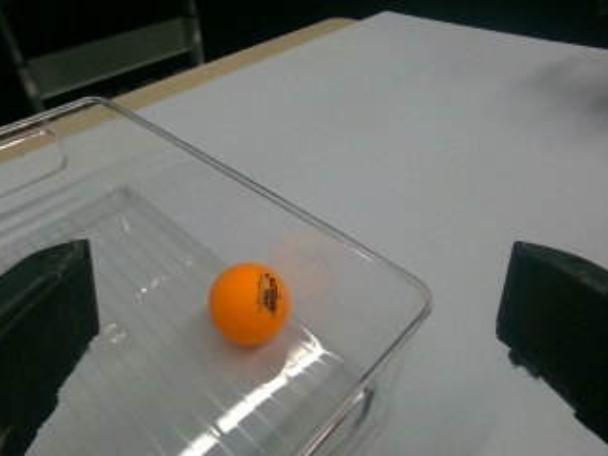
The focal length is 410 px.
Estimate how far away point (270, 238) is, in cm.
21.3
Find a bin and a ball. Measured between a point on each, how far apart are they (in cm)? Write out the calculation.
Bin: pixel (257, 194), depth ≈ 19.8 cm
Ball: pixel (249, 304), depth ≈ 19.3 cm
Difference in the image plane ≈ 5.2 cm
Depth difference = 19.8 − 19.3 = 0.5 cm
Distance = √(difference in the image plane² + depth difference²) = √(5.2² + 0.5²) = 5.2 cm
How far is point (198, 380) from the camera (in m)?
0.21
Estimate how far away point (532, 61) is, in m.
0.50
